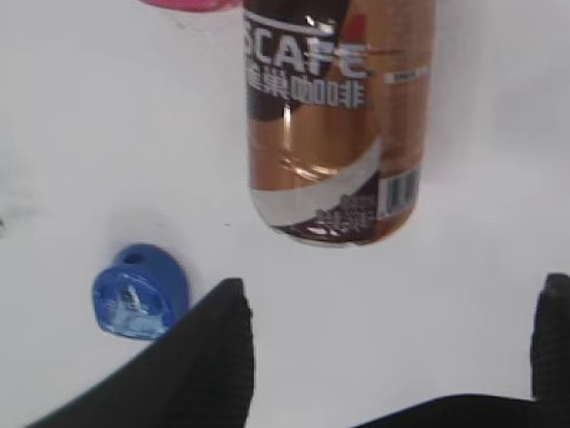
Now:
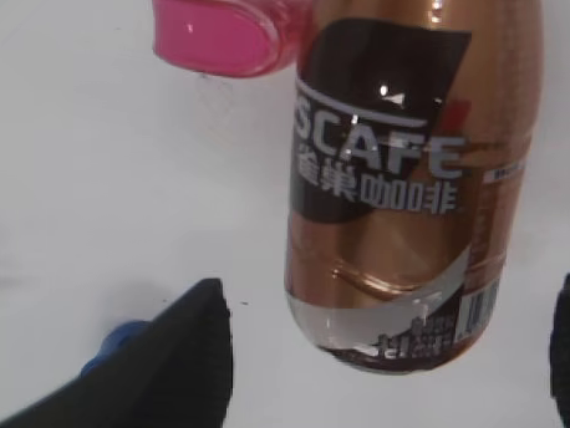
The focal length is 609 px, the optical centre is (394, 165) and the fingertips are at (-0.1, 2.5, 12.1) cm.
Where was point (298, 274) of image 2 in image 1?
[254, 169]
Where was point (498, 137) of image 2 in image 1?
[393, 45]
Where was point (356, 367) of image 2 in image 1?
[305, 242]
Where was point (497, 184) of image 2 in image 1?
[397, 85]
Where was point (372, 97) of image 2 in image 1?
[294, 14]
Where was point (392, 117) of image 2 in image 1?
[309, 29]
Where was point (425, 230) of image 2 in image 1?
[343, 121]
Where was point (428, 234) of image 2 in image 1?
[346, 125]
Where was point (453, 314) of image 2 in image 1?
[374, 194]
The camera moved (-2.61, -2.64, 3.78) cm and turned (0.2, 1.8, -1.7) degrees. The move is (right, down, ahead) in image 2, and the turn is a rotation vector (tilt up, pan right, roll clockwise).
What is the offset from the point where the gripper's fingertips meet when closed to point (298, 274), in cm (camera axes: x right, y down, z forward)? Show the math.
Same point in image 1: (254, 169)
Lens distortion: small
Without the rotation = (254, 169) rotated by (-0.2, -1.8, 1.7) degrees = (234, 167)
Parallax in y = 167 - 274 = -107 px
Pixels from centre = 167 - 165 = 2 px
Depth = (focal length * move down - pixels from centre * move ahead) / parallax = (609 * (-2.64) - 2 * 3.78) / (-107) = (-1607.76 - 7.56) / (-107) = -1615.32 / (-107) = 15.1 cm
Right of the camera = (x - centre x) * depth / focal length = (298 - 394) * 15.1 / 609 = -2.4 cm
Down from the camera = (y - centre y) * depth / focal length = (274 - 165) * 15.1 / 609 = 2.7 cm
Offset = (right, down, depth) - fingertips = (-2.4, 2.7, 15.1) - (-0.1, 2.5, 12.1) = (-2.3, 0.2, 3.0) cm
Between the fingers? no
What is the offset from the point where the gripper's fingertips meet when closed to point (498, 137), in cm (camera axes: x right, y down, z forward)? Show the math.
Same point in image 1: (393, 45)
Lens distortion: small
Without the rotation = (393, 45) rotated by (-0.2, -1.8, 1.7) degrees = (377, 47)
Parallax in x = 377 - 498 = -121 px
Pixels from centre = 377 - 394 = -17 px
Depth = (focal length * move right - pixels from centre * move ahead) / parallax = (609 * (-2.61) - (-17) * 3.78) / (-121) = (-1589.49 - (-64.26)) / (-121) = -1525.23 / (-121) = 12.6 cm
Right of the camera = (x - centre x) * depth / focal length = (498 - 394) * 12.6 / 609 = 2.2 cm
Down from the camera = (y - centre y) * depth / focal length = (137 - 165) * 12.6 / 609 = -0.6 cm
Offset = (right, down, depth) - fingertips = (2.2, -0.6, 12.6) - (-0.1, 2.5, 12.1) = (2.3, -3.1, 0.5) cm
Between the fingers? no
